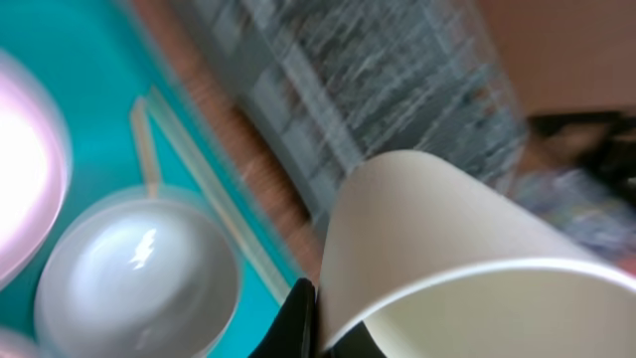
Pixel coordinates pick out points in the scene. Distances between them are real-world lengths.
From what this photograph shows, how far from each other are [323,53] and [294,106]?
0.605ft

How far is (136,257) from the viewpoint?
248 mm

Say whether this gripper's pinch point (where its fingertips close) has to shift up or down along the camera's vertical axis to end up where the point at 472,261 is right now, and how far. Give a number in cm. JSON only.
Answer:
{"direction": "up", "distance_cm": 1.8}

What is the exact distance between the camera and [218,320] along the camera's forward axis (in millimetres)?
240

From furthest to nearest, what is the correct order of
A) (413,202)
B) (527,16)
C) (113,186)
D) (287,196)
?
1. (527,16)
2. (287,196)
3. (113,186)
4. (413,202)

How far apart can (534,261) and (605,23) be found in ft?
2.600

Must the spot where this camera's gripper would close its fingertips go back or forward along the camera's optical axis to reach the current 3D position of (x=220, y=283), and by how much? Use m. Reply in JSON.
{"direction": "forward", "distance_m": 0.160}

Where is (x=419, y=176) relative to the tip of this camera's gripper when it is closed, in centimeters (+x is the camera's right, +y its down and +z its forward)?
(3.6, -3.5, 1.6)

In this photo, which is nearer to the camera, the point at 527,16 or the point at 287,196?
the point at 287,196

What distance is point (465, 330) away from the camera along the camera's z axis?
0.127 meters

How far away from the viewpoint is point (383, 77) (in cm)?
52.4

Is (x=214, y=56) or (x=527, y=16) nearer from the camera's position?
(x=214, y=56)

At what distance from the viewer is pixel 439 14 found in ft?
2.147

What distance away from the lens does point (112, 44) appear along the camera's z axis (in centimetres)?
27.5

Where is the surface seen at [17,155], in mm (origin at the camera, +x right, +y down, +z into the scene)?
(-201, -16, 213)

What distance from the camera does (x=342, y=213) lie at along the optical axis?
118mm

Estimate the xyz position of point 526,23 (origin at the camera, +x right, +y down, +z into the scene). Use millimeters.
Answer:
(431, -326, 665)

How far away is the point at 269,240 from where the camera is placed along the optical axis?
0.336 m

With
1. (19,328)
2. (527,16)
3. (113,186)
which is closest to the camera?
(19,328)

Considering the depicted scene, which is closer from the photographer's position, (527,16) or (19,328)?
(19,328)

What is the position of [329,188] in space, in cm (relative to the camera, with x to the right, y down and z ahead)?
(1.0, 0.8, 32.3)

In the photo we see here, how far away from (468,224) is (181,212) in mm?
216

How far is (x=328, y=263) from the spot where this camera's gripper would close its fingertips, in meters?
0.010

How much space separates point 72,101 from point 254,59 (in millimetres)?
148

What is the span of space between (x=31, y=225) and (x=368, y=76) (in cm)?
43.6

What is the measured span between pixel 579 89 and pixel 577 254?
79.3 cm

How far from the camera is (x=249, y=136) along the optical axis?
1.148 feet
